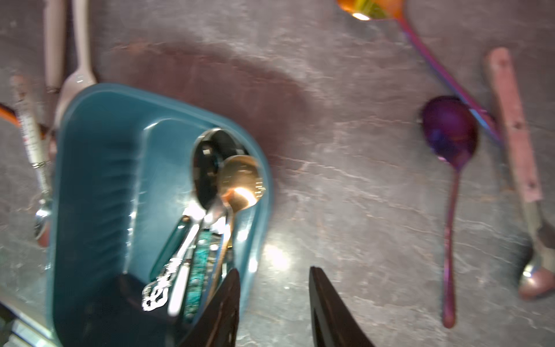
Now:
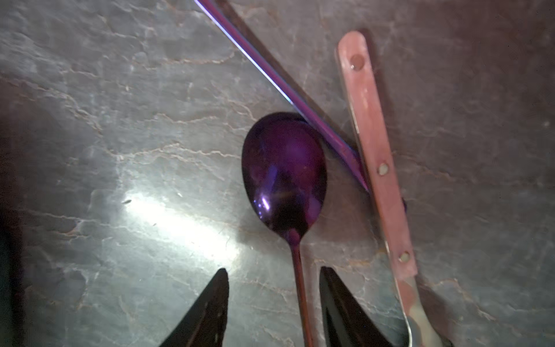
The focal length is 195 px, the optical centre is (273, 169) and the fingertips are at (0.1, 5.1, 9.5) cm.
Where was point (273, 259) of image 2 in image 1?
[426, 192]
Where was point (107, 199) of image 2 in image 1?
[325, 149]
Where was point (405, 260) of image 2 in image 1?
[531, 189]
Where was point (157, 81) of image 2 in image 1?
[369, 80]
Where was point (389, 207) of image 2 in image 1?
[521, 151]
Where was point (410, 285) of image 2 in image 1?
[534, 208]
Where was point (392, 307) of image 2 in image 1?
[514, 234]
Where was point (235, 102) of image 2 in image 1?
[414, 90]
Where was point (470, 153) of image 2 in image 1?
out of view
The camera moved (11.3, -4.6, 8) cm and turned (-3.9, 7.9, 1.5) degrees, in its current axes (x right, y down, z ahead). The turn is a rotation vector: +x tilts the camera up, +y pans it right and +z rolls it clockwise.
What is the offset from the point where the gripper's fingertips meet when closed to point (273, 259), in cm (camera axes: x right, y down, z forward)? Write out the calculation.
Match in image 1: (426, 192)
Lens distortion: small
With the camera's turn undone = (426, 192) rotated by (3.9, -7.9, -1.5) degrees = (386, 174)
Parallax in x = 386 − 273 = 113 px
Pixels from centre = 386 − 273 = 113 px
Depth = (focal length × move right − pixels from centre × move ahead) ÷ parallax = (195 × 11.3 − 113 × 8) ÷ 113 = (2203.5 − 904) ÷ 113 = 1299.5 ÷ 113 = 11.5 cm
Right of the camera ≈ 0.0 cm
Down from the camera ≈ 5.0 cm
Offset = (right, down, depth) − fingertips = (0.0, 5.0, 11.5) − (0.1, 5.1, 9.5) = (-0.1, -0.1, 2.0) cm
Between the fingers? no
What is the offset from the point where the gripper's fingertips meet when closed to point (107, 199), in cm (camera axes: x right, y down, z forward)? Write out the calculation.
Match in image 1: (325, 149)
Lens distortion: small
With the camera's turn undone = (325, 149) rotated by (3.9, -7.9, -1.5) degrees = (297, 135)
Parallax in x = 297 − 107 = 190 px
Pixels from centre = 297 − 273 = 24 px
Depth = (focal length × move right − pixels from centre × move ahead) ÷ parallax = (195 × 11.3 − 24 × 8) ÷ 190 = (2203.5 − 192) ÷ 190 = 2011.5 ÷ 190 = 10.6 cm
Right of the camera ≈ -9.1 cm
Down from the camera ≈ 1.5 cm
Offset = (right, down, depth) − fingertips = (-9.1, 1.5, 10.6) − (0.1, 5.1, 9.5) = (-9.2, -3.6, 1.1) cm
Between the fingers? no
